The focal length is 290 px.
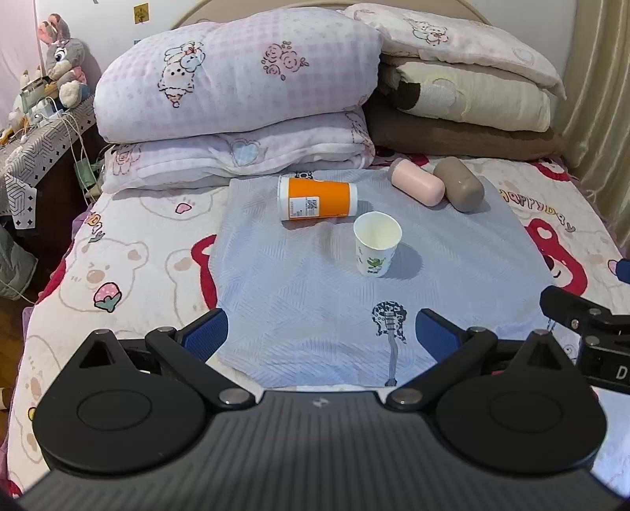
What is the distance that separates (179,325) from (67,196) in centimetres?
103.5

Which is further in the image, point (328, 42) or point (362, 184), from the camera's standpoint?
point (362, 184)

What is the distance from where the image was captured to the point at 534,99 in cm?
55.2

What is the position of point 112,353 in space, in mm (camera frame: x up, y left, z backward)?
(-35, 64, -70)

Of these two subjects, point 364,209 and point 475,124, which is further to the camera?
point 475,124

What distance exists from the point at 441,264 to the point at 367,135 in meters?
0.325

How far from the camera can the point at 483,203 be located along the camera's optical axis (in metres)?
0.545

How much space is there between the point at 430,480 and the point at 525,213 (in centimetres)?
70.6

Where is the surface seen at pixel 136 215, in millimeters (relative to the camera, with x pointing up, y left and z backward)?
(61, 402, -558)

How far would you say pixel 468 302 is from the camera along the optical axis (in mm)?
396

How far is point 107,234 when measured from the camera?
0.520 m

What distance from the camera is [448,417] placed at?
5.0 centimetres

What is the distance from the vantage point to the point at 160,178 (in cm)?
56.0

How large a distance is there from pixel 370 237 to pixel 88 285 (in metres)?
0.519

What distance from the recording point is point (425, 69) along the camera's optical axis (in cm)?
55.4

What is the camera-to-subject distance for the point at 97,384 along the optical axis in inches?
2.06

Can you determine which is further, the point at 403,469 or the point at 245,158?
the point at 245,158

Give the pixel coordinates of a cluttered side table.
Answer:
(36, 146)
